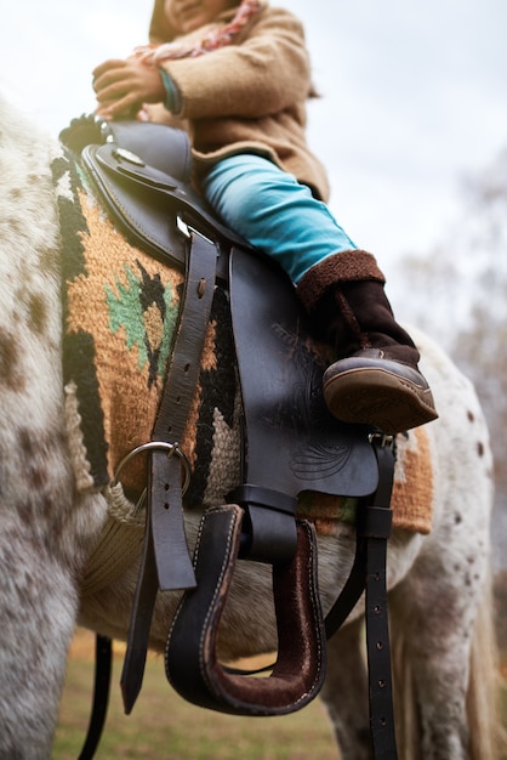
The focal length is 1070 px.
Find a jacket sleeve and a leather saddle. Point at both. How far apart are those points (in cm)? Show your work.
Jacket sleeve: pixel (246, 72), depth: about 104.1 cm
Leather saddle: pixel (269, 429), depth: about 89.1 cm
Difference in the image plane: about 34.1 cm
Depth difference = 104.1 - 89.1 = 15.0 cm
Straight-line distance = sqrt(difference in the image plane^2 + depth difference^2) = sqrt(34.1^2 + 15.0^2) = 37.3 cm
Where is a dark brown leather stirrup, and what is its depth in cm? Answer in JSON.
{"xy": [209, 612], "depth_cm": 79.9}
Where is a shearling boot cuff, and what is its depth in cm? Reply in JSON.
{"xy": [336, 274], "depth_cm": 91.7}
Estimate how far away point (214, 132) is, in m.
1.07
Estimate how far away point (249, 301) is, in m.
0.92
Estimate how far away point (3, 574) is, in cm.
74.6
